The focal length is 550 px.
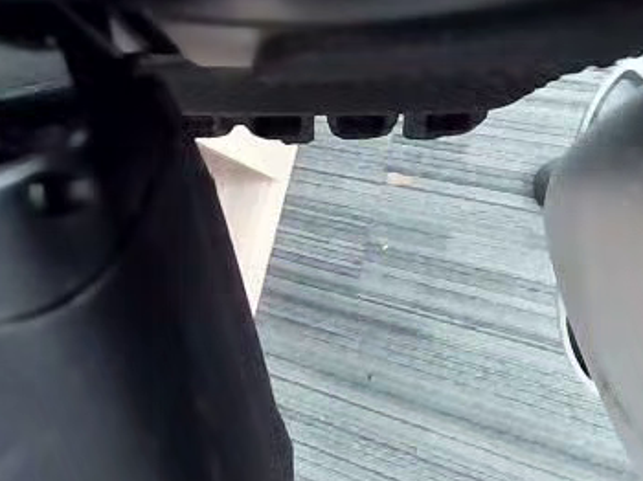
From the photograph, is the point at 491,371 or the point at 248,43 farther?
the point at 491,371

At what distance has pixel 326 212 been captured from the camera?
658 mm

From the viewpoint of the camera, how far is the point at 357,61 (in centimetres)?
6.4

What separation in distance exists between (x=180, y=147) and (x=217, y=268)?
15 mm

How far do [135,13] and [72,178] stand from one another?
20mm

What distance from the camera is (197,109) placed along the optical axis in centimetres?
8.5

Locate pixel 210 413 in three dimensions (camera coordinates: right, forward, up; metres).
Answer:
(-0.013, 0.062, -0.020)

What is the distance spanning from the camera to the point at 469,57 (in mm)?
65

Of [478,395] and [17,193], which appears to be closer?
[17,193]

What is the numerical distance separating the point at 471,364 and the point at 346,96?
558mm

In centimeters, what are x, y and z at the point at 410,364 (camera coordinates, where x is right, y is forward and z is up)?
(9.7, 61.4, -13.6)

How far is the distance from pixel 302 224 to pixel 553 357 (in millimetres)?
304

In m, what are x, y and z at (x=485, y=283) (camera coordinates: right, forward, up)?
(0.173, 0.600, -0.046)

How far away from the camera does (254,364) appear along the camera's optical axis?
7.9 centimetres

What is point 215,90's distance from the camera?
7.9cm

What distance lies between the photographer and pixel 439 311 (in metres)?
0.611

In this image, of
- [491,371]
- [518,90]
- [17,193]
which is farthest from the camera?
[491,371]

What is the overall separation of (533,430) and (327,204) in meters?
0.323

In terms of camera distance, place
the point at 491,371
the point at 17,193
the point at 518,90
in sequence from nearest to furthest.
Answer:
the point at 17,193 → the point at 518,90 → the point at 491,371

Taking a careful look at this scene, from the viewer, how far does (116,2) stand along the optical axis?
0.168 feet

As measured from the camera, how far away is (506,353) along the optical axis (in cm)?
58.8

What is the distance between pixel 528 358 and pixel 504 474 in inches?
4.73
